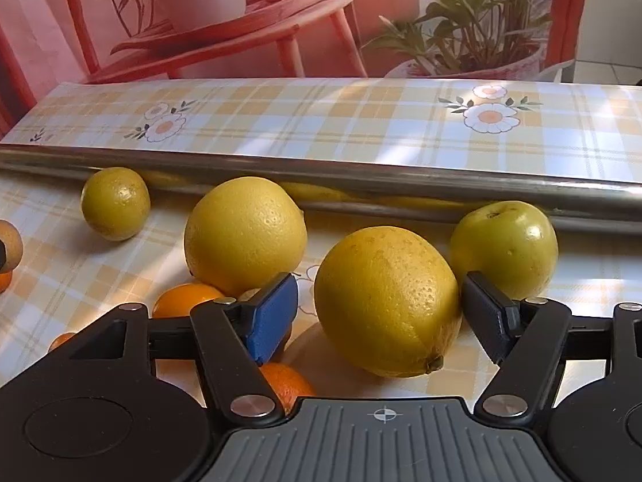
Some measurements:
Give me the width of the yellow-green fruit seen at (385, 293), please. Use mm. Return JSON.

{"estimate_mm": 49}

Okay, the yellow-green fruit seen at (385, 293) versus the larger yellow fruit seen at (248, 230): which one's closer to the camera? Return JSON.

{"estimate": "yellow-green fruit"}

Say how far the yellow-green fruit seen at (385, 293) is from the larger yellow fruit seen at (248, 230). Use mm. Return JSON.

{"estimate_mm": 75}

